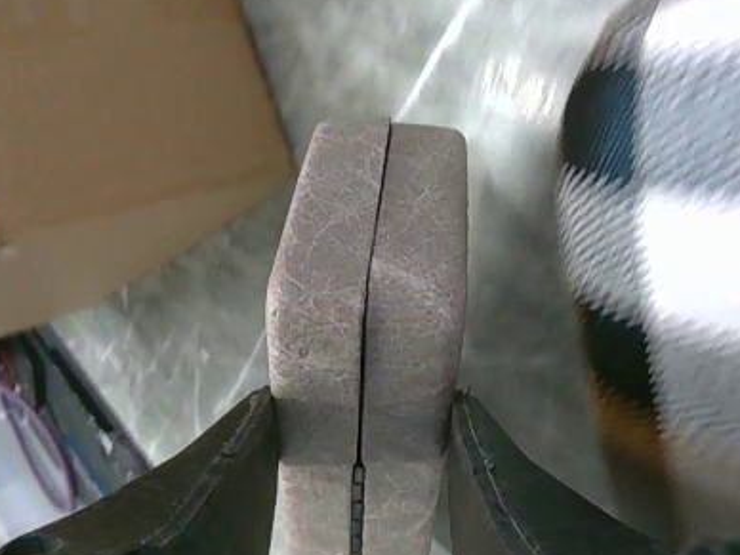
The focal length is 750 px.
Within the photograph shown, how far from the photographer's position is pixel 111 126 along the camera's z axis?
0.744 ft

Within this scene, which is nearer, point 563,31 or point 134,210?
point 563,31

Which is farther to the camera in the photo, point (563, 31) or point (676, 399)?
point (563, 31)

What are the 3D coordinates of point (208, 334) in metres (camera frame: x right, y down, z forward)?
(-0.077, 0.028, 0.362)

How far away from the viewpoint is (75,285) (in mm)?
315

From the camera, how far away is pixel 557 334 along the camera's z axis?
0.20 meters

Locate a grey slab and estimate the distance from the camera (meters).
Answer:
(365,246), 0.130 meters

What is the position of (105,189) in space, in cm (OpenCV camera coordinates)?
(-7.7, -2.5, 22.2)

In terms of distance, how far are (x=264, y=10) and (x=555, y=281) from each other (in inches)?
5.61

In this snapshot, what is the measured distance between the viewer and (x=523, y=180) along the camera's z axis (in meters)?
0.20

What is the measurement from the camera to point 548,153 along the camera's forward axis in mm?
188

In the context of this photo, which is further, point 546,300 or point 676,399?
point 546,300

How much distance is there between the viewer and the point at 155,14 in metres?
0.25

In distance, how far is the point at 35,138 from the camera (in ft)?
0.69

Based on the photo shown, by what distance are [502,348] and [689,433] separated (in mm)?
118

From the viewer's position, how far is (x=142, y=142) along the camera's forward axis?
0.23 meters

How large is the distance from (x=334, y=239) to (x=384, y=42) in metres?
0.11

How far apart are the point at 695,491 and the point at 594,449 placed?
10.0cm
